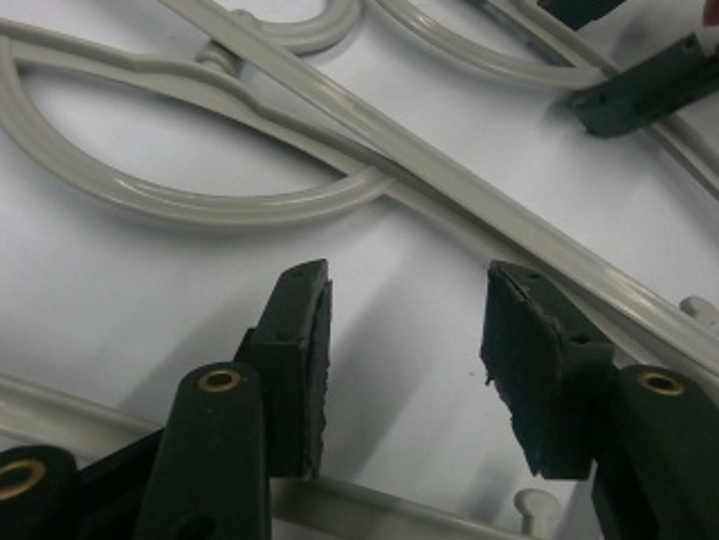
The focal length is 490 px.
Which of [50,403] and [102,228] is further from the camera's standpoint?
[102,228]

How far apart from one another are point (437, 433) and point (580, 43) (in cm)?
15.8

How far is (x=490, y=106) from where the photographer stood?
178mm

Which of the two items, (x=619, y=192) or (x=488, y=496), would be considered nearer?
(x=488, y=496)

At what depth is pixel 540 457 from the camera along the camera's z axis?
3.00 inches

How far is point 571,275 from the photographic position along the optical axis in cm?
13.6

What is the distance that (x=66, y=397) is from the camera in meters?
0.100

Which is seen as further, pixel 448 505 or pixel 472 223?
pixel 472 223

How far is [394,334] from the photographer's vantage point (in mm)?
137

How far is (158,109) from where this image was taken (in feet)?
0.493

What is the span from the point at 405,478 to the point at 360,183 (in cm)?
8.2

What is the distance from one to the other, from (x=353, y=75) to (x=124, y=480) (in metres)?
0.148

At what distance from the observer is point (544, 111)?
0.598 ft

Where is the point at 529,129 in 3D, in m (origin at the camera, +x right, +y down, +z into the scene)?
(0.062, -0.051, 0.177)

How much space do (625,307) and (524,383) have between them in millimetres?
67

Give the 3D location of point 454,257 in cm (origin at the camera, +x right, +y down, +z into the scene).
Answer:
(2.9, -0.4, 15.0)

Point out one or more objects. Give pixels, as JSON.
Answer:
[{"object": "hangers", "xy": [228, 203]}]

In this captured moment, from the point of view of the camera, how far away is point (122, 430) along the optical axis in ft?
0.283
